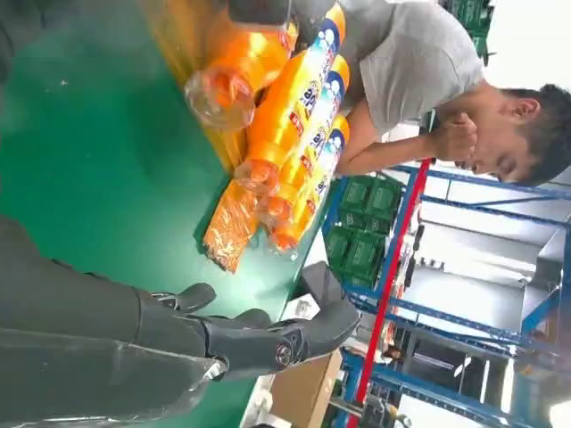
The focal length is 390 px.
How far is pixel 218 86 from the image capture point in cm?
37.6

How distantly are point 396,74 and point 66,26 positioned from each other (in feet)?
2.030

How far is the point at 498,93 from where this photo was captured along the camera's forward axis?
74.9cm

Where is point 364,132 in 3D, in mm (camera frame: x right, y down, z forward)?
(162, -170, 816)

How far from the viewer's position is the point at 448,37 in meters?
0.712

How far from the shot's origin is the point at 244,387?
2.611 feet

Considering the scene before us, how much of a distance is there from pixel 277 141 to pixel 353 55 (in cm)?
36.3

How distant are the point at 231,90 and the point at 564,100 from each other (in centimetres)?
64.0

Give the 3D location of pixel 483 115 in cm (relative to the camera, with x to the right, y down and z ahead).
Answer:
(37.1, -18.6, 75.0)

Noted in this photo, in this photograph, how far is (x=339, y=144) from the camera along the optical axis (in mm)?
727

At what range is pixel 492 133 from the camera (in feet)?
2.456

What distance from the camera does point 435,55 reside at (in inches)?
28.17

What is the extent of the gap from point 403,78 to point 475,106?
14.8cm

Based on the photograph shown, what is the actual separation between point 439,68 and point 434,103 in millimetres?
65

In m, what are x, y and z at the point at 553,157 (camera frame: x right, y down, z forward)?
(0.487, -0.103, 0.731)

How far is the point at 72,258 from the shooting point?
1.043 ft

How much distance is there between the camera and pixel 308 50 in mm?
532
